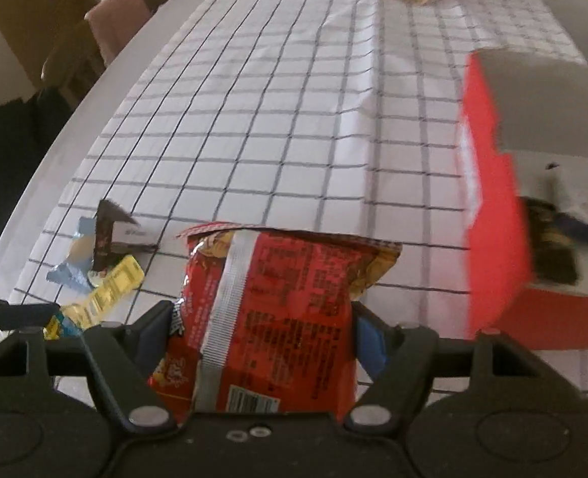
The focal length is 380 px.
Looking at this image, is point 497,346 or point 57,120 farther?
point 57,120

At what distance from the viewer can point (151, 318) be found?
0.11m

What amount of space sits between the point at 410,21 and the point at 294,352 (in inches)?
21.35

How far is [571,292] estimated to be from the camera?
0.14 meters

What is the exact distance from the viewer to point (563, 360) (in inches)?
8.59

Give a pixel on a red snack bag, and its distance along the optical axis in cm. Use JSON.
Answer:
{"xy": [270, 281], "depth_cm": 12.5}

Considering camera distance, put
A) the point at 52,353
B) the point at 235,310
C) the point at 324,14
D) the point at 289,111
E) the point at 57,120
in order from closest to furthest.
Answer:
1. the point at 52,353
2. the point at 235,310
3. the point at 289,111
4. the point at 324,14
5. the point at 57,120

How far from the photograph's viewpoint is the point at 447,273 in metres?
0.28

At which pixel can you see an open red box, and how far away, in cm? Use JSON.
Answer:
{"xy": [497, 205], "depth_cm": 20.8}

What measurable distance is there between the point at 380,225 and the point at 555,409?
0.850 feet

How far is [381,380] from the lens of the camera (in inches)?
2.75

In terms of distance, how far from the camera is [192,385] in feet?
0.37

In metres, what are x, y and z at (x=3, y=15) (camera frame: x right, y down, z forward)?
(-1.610, -1.246, 1.349)

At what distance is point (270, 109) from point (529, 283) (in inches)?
13.12

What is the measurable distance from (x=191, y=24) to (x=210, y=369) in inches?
25.31

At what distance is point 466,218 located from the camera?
0.29 meters

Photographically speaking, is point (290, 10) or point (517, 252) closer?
point (517, 252)

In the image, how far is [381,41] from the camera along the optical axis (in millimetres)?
438

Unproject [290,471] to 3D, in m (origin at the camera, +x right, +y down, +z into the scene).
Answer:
(0.000, 0.034, 0.047)
